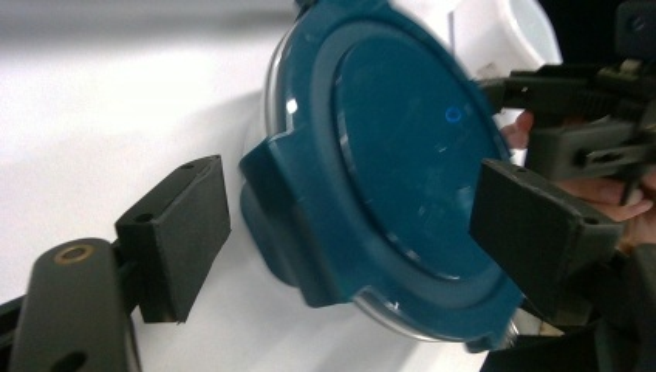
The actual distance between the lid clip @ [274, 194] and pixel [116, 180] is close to 7cm.
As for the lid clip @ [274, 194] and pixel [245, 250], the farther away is pixel [245, 250].
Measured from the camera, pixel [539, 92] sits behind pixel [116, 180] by 8cm.
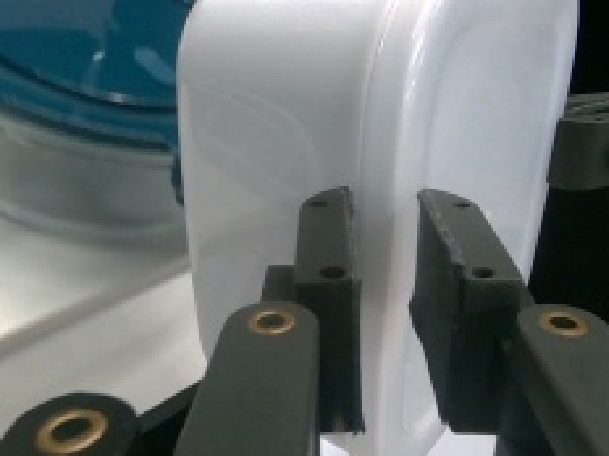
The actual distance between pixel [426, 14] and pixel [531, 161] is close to 9cm.
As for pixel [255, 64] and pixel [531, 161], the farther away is pixel [531, 161].
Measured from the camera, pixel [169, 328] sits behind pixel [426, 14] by 35cm.
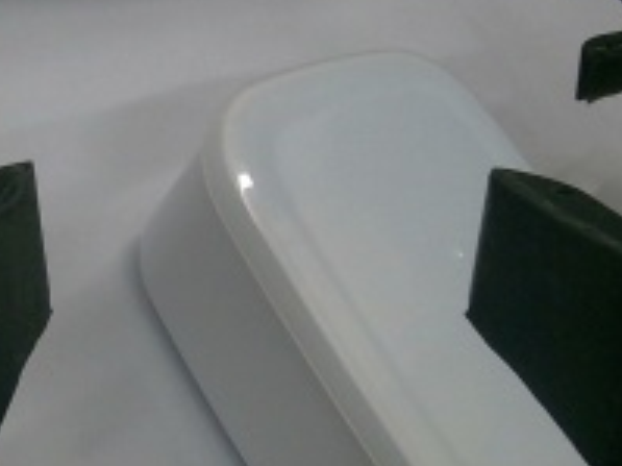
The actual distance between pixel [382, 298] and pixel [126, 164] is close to 10cm.
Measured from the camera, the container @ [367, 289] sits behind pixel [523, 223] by 5cm.
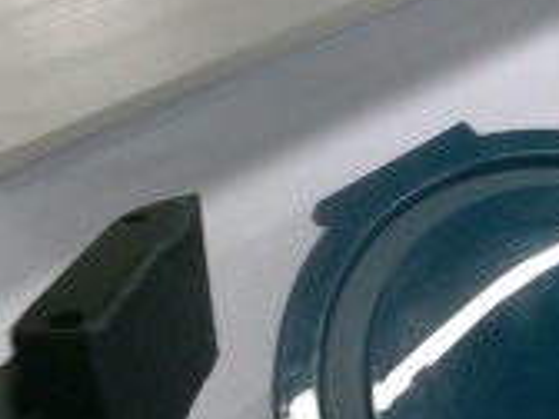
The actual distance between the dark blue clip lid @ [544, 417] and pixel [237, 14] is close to 22cm.
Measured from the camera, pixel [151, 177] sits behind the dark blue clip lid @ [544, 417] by 13cm.
